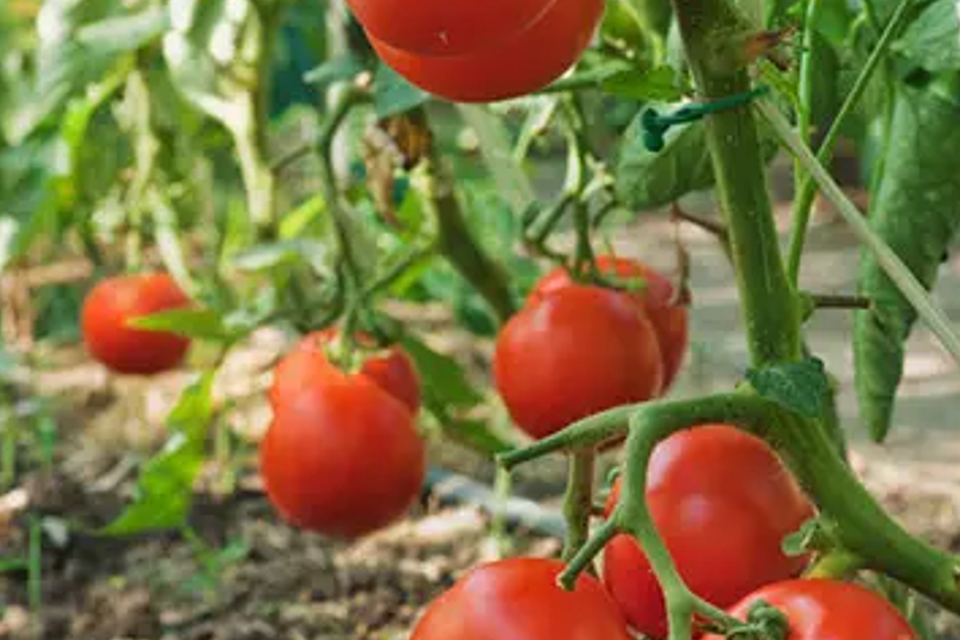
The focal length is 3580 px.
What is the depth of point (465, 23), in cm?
94.1
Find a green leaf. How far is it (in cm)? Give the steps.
Position in the image: (912, 234)
Edges: (869, 432), (942, 96)
Span in the image = sqrt((942 - 869)**2 + (432 - 96)**2) = 344 px
Physical span ~ 11.6 cm
Distance = focal length * physical span / span in the image = 3580 * 11.6 / 344 = 120.7 cm
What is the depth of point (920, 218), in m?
1.21
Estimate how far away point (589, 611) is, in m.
1.02
